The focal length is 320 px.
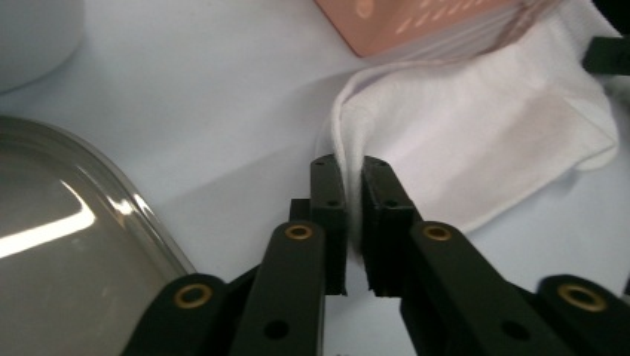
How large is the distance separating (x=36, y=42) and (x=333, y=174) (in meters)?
0.086

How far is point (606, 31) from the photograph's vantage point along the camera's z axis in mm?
228

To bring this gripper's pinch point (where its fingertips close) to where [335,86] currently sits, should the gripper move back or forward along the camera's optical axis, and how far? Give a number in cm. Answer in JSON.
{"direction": "forward", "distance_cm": 3.0}

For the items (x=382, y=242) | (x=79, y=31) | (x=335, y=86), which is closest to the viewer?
(x=382, y=242)

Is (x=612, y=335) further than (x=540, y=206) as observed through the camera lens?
No

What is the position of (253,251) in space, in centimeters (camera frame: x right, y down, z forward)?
(-1.9, 2.4, 10.2)

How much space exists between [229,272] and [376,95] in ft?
0.268

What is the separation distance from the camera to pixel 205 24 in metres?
0.127

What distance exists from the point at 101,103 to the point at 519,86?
209 mm

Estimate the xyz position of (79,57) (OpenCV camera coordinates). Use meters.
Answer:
(-0.075, -0.038, 0.102)

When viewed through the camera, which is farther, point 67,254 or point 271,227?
point 271,227

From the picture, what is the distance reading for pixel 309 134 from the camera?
0.126m

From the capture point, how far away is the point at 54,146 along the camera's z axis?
8.8 cm

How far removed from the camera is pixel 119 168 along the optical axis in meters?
0.095

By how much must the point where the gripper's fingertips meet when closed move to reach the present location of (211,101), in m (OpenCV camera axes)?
(-0.047, -0.034, 0.003)

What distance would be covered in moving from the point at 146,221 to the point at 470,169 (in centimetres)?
13.1

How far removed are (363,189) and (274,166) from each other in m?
0.037

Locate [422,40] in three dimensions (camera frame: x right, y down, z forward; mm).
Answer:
(62, -77, 181)

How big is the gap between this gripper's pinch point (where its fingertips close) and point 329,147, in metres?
0.018

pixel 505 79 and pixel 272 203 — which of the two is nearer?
pixel 272 203

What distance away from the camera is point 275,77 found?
13.1cm

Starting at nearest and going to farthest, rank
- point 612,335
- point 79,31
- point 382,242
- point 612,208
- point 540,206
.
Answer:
point 612,335 < point 382,242 < point 79,31 < point 540,206 < point 612,208

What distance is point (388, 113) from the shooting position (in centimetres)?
12.4

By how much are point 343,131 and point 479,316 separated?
7.2cm

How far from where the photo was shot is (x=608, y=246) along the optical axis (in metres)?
0.181

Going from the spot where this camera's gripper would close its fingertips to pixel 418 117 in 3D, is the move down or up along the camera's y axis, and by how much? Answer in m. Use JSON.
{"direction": "up", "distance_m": 0.032}

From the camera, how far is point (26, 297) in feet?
0.247
